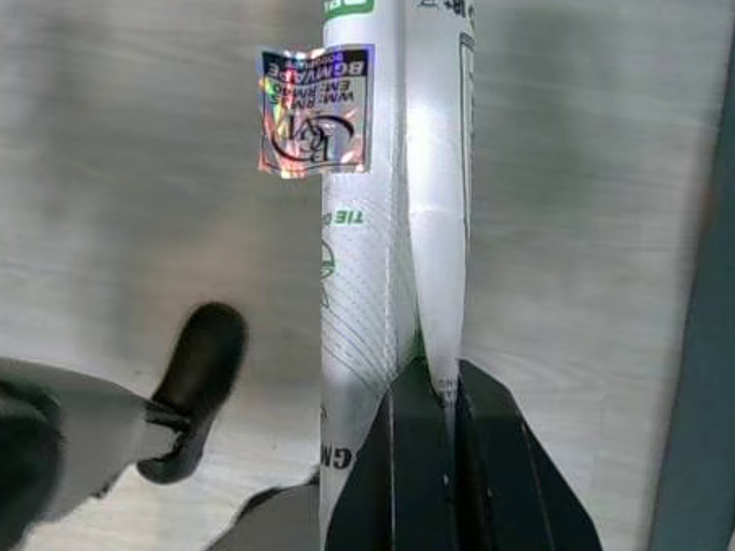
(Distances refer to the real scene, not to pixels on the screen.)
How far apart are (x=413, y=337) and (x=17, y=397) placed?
33.5 cm

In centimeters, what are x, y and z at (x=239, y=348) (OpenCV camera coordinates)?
(-12.5, 7.1, 64.4)

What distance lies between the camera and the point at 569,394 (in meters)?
0.600

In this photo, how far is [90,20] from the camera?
0.665m

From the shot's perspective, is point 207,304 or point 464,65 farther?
point 207,304

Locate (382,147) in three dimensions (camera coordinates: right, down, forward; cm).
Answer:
(0.2, -2.1, 10.9)

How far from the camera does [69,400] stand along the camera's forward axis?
1.315ft

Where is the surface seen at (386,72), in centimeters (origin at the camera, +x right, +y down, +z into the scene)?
(0.3, -3.4, 11.0)

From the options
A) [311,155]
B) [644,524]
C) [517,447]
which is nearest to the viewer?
[517,447]

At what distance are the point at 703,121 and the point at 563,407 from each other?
11.37 inches

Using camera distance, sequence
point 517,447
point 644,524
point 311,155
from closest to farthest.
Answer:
point 517,447 < point 311,155 < point 644,524

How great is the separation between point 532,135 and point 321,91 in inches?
21.06

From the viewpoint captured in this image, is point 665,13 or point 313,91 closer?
point 313,91

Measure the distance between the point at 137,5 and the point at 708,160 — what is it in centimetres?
56.2

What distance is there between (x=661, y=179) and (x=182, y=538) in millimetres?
571

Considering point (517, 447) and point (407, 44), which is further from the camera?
point (407, 44)

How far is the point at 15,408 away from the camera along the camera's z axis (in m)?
0.356

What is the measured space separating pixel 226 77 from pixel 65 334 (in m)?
0.301

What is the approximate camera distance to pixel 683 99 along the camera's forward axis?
59.4 centimetres

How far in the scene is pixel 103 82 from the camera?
0.661 metres

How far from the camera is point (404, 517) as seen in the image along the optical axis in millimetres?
70

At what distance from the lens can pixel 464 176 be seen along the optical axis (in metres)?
0.111

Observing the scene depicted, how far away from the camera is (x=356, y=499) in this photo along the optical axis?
7.4cm
